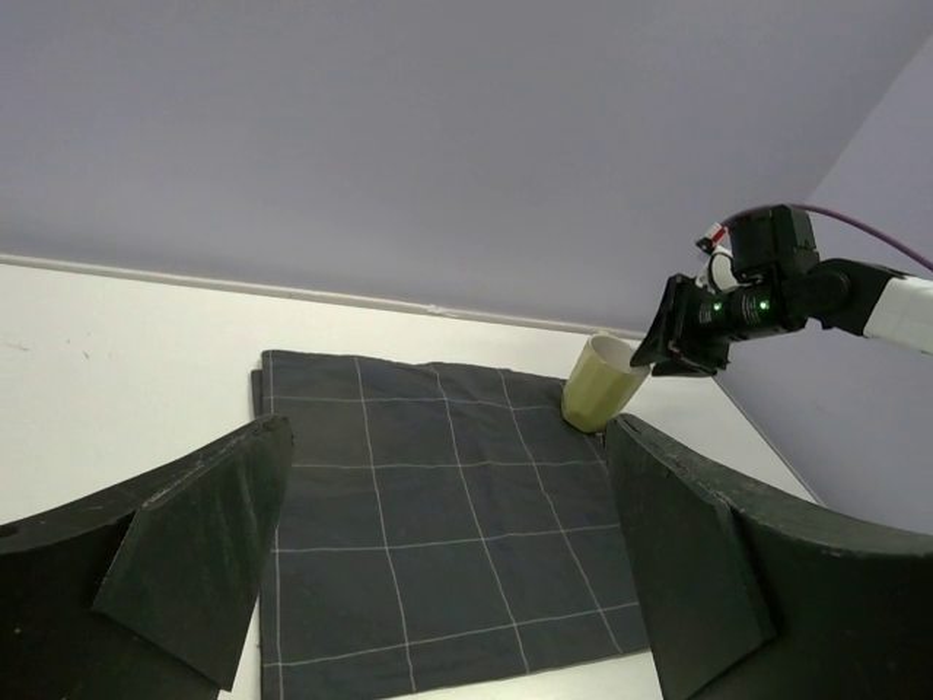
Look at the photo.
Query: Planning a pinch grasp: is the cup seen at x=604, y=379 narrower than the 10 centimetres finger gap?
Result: Yes
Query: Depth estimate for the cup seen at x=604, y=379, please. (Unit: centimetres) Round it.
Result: Roughly 68 centimetres
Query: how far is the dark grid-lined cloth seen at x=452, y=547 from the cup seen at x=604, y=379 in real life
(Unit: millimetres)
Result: Roughly 277 millimetres
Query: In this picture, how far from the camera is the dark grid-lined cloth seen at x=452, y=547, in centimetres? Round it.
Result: Roughly 53 centimetres
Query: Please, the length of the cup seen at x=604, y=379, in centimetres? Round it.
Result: Roughly 12 centimetres
